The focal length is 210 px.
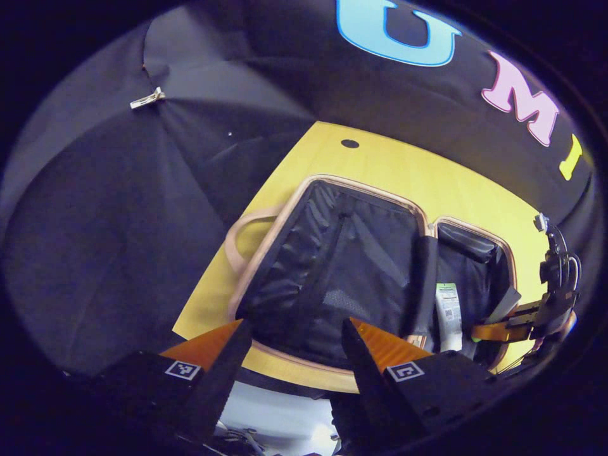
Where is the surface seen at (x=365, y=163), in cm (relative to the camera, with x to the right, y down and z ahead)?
(16.6, -19.5, 50.0)

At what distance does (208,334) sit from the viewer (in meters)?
0.101

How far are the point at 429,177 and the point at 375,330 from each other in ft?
1.763

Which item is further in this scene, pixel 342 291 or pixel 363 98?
pixel 363 98

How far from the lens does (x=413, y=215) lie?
1.031ft

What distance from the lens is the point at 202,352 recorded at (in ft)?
0.256

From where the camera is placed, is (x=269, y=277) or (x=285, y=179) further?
(x=285, y=179)

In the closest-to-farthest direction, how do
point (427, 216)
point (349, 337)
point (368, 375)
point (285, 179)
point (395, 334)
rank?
point (368, 375) → point (349, 337) → point (395, 334) → point (427, 216) → point (285, 179)

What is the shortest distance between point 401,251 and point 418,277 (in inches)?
2.10

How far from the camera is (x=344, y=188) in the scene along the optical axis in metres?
0.343

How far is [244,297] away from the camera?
0.729 ft

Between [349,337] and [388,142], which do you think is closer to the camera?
[349,337]

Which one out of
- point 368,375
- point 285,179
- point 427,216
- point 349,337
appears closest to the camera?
point 368,375

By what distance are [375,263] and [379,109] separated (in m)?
0.526

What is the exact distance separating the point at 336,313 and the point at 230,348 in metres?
0.165

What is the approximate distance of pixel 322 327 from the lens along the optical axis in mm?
216

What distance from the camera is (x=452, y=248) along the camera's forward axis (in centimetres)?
29.1

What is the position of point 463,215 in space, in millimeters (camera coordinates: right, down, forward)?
(414, -38, 406)

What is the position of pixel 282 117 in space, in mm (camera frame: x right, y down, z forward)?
(-71, -426, 591)

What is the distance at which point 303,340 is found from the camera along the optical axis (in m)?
0.205

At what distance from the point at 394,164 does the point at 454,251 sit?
1.080 feet

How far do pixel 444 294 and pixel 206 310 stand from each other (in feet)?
1.184

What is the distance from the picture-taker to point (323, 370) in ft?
0.594
